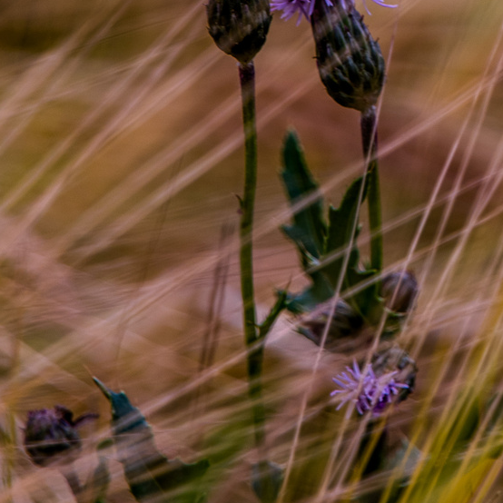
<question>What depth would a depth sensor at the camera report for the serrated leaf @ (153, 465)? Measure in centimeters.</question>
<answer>16.3cm.</answer>
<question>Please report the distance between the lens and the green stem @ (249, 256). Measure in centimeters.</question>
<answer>16.0cm.</answer>
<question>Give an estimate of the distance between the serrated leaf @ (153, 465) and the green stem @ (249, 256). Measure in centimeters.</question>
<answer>2.9cm.</answer>
